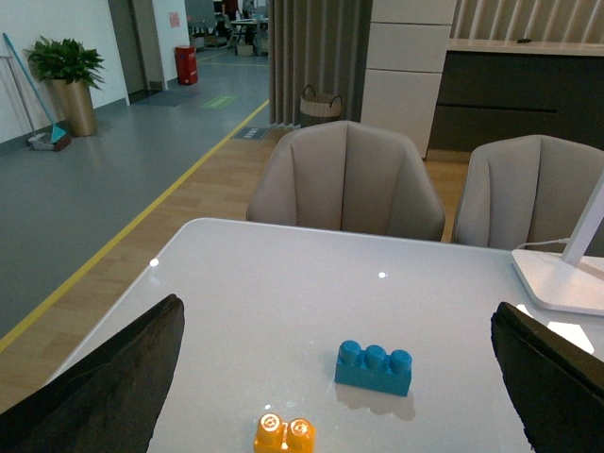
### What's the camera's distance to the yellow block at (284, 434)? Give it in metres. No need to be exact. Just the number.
0.39

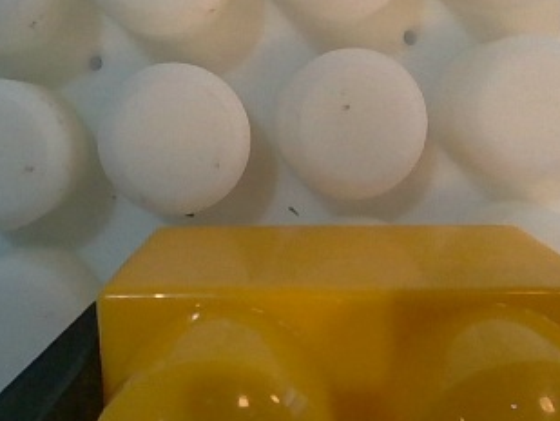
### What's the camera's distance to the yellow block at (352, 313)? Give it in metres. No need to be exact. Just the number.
0.08

